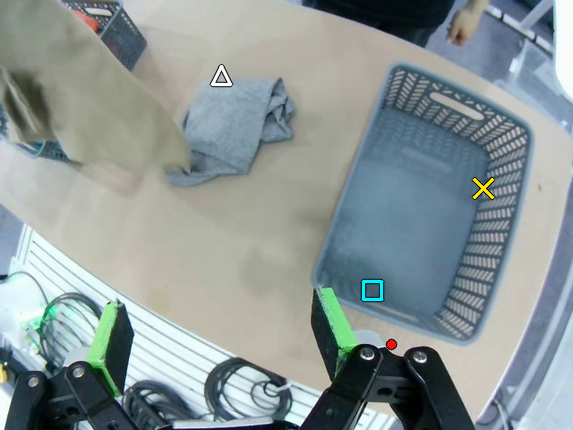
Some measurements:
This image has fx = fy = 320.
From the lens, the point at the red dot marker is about 45.8 centimeters away.
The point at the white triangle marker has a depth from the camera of 50.8 centimeters.
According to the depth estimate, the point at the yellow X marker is 44.9 centimeters from the camera.
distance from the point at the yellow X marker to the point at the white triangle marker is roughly 46.6 centimeters
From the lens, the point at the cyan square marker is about 45.9 centimeters away.
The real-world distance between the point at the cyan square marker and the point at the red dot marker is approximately 9.3 centimeters.
